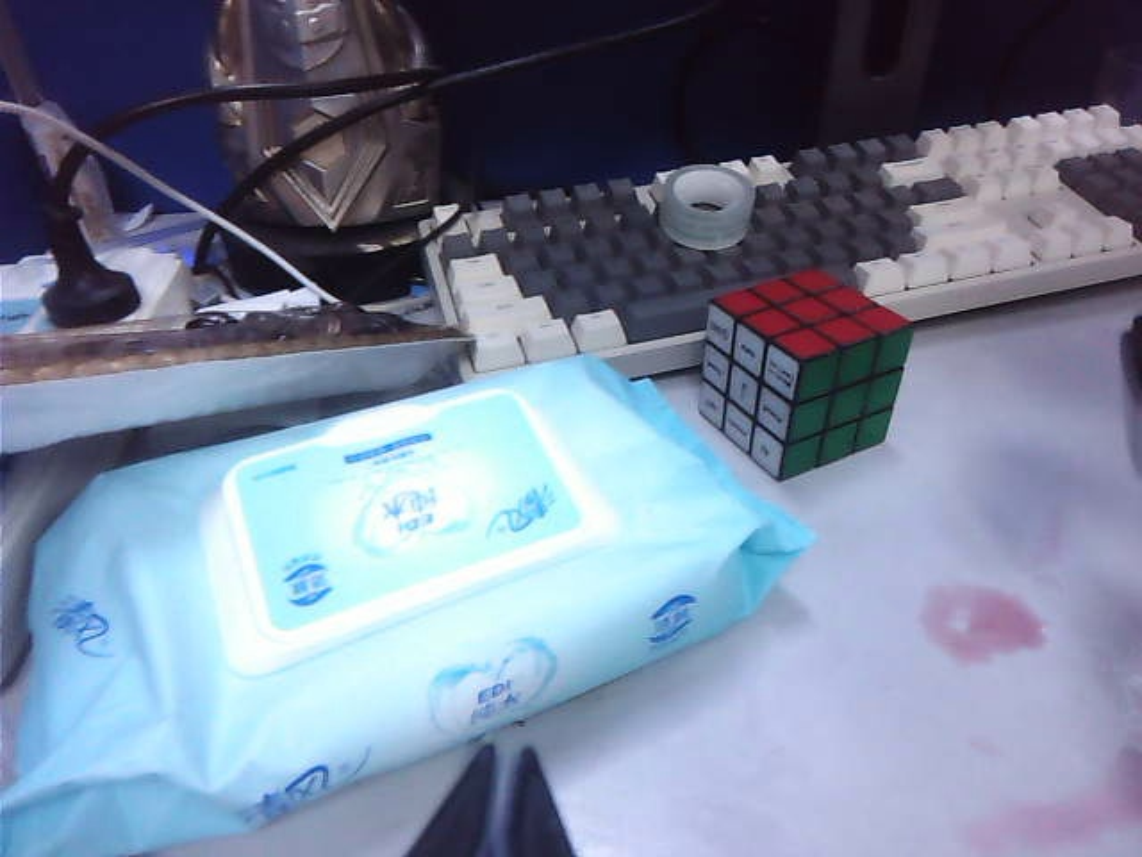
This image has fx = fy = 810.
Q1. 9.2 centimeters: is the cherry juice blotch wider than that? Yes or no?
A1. No.

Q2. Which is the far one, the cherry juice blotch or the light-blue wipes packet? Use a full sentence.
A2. Between the cherry juice blotch and the light-blue wipes packet, the one lying at greater depth is the cherry juice blotch.

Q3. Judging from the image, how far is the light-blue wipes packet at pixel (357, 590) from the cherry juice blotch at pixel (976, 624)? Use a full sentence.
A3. The distance from the light-blue wipes packet to the cherry juice blotch is 19.4 centimeters.

